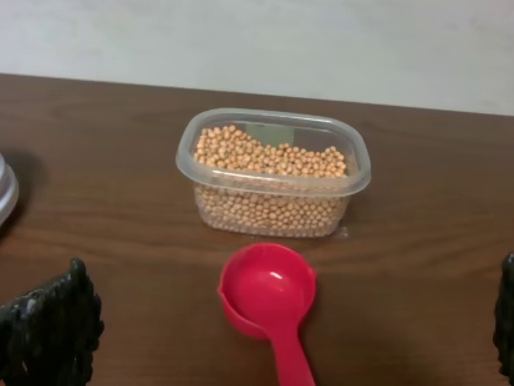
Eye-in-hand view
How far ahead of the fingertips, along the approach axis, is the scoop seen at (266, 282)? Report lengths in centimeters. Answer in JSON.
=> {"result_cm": 15.4}
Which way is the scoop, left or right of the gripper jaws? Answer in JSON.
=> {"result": "left"}
